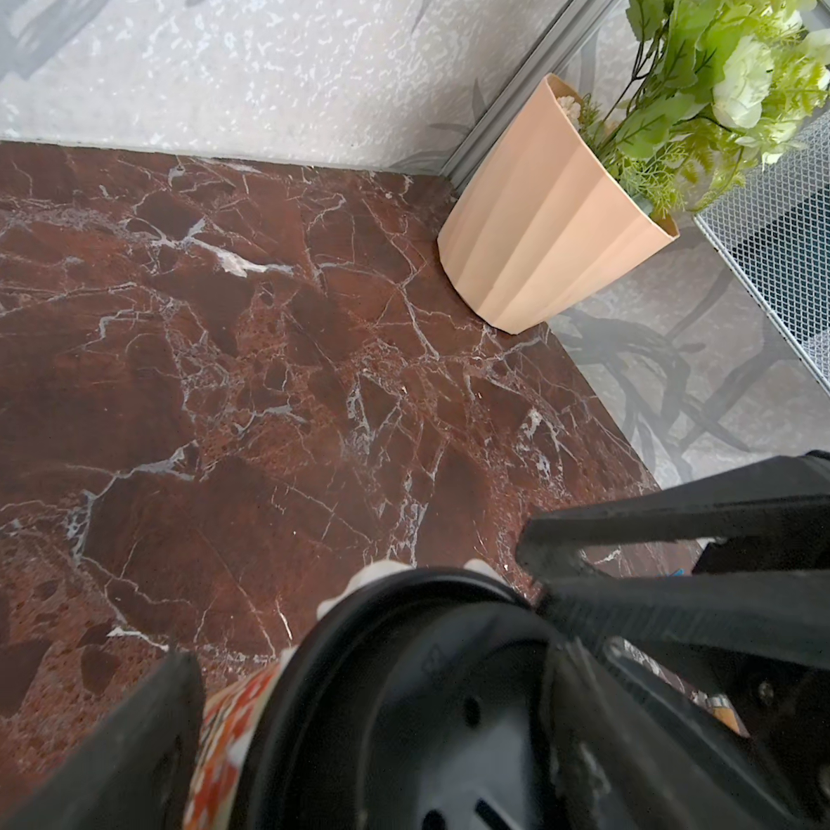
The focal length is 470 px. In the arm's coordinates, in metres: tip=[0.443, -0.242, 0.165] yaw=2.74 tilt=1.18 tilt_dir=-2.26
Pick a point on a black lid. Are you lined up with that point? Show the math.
Black lid: pixel (432, 682)
Going straight down, the gripper lands at: (373, 674)
Offset right in the picture ≈ -0.001 m
Offset up in the picture ≈ -0.003 m
Picture right, in the arm's axes = (cos(yaw), sin(yaw)) = (cos(2.74), sin(2.74)) = (-0.920, 0.391)
Picture up, in the arm's axes = (-sin(yaw), cos(yaw)) = (-0.391, -0.920)
Move = offset right × picture right + offset up × picture up = -0.001 × (-0.920, 0.391) + (-0.003) × (-0.391, -0.920) = (0.002, 0.002) m
New position = tip + move = (0.443, -0.242) + (0.002, 0.002) = (0.445, -0.240) m
Distance to move = √(0.002² + 0.002²) = 0.003 m
Lined up (within 0.02 m)? 0.003 < 0.02, so yes
